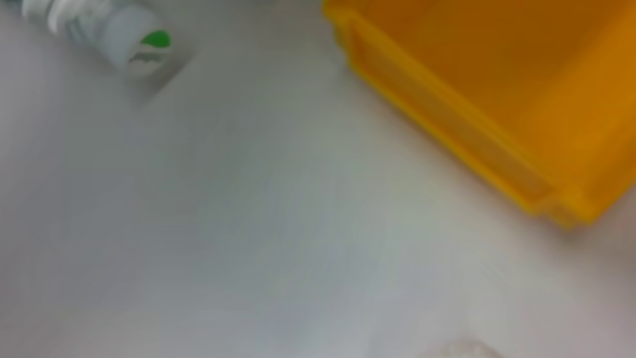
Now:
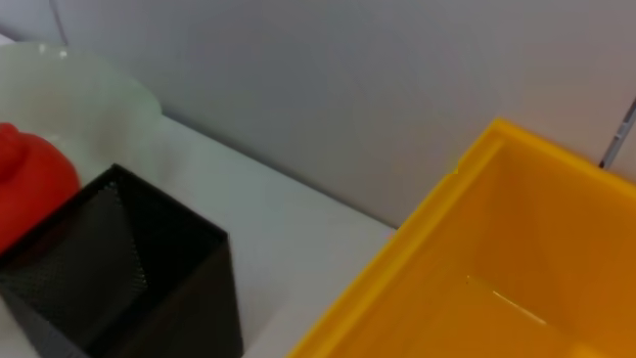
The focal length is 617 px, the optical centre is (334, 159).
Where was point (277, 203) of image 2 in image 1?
out of view
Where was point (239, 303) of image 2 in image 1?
out of view
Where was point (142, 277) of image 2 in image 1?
out of view
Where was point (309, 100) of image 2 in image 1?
out of view
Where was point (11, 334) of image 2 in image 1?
out of view
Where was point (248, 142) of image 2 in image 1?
out of view
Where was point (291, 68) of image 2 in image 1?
out of view
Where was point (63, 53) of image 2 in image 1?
out of view
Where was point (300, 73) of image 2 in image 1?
out of view
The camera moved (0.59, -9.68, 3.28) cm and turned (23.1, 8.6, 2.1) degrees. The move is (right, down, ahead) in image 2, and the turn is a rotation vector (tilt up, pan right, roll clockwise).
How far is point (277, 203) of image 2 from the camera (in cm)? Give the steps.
In image 1: out of view, so can't triangulate
Depth by eye ~ 42.1 cm
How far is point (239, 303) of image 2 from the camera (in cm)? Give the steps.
In image 1: out of view, so can't triangulate
Depth by eye ~ 36.8 cm
